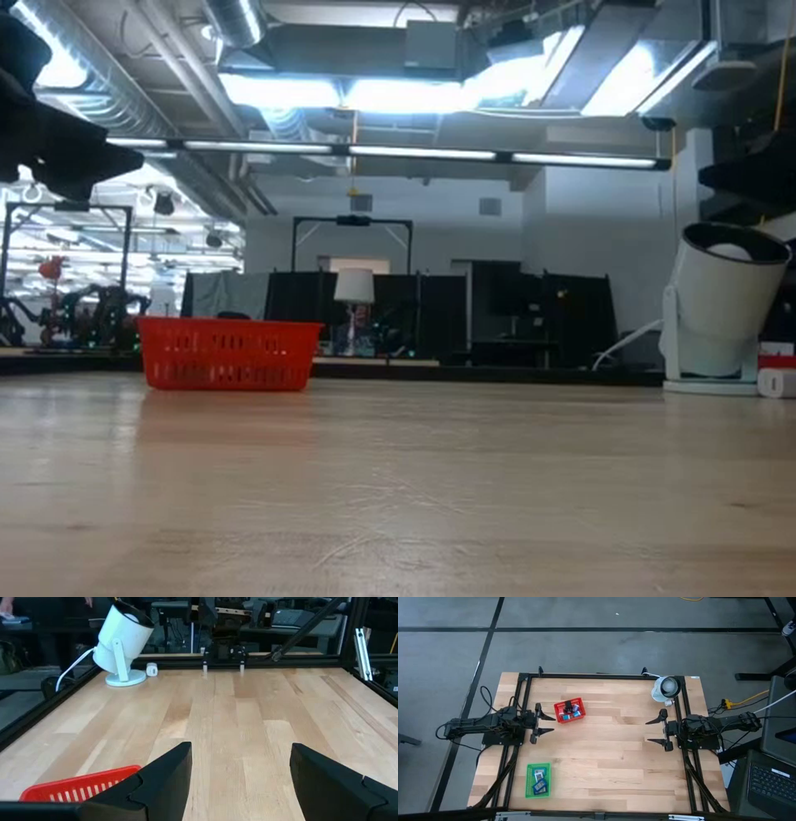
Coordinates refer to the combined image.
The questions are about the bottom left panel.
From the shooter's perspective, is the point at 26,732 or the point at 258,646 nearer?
the point at 26,732

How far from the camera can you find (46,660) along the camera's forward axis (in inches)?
134.82

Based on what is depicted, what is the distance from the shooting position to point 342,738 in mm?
410

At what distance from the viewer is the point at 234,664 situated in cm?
74.3

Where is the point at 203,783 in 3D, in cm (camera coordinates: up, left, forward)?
(-9.9, -0.6, 33.8)

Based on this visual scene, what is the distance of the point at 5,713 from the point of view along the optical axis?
7.924 feet

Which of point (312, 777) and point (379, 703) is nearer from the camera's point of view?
point (312, 777)

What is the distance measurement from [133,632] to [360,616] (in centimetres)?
59.5

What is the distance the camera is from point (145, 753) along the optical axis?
0.403 m

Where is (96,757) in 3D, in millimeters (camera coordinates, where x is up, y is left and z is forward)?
(-74, 158, 403)

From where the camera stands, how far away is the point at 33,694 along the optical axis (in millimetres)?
2795

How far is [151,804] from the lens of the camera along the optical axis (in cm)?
6.1

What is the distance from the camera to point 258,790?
0.320 m

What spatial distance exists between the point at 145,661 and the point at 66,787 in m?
0.566

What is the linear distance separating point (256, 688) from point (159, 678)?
26.8 cm

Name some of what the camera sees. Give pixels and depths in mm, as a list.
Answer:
- red basket [81, 785]: 277 mm

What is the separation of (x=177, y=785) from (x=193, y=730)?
371mm

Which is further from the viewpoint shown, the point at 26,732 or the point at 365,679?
the point at 365,679
